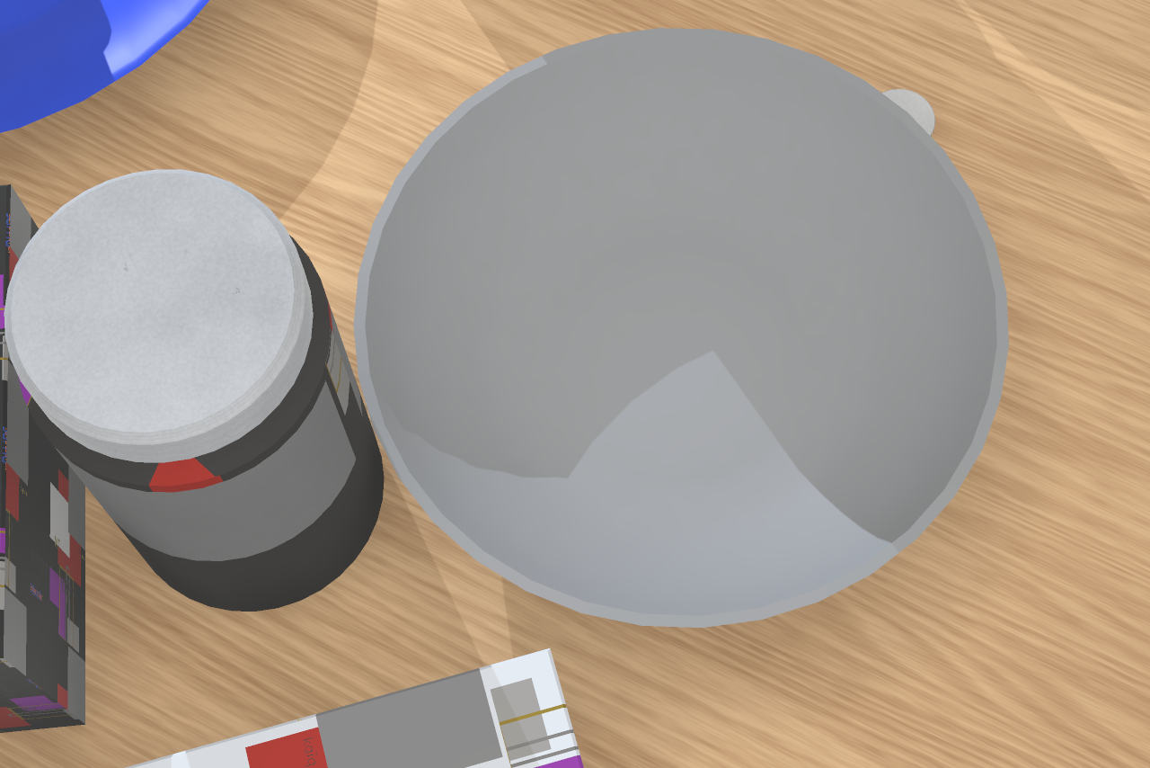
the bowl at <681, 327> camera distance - 53.6 cm.
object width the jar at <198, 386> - 6.7 cm.
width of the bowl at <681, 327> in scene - 16.8 cm.
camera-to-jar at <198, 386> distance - 40.0 cm.
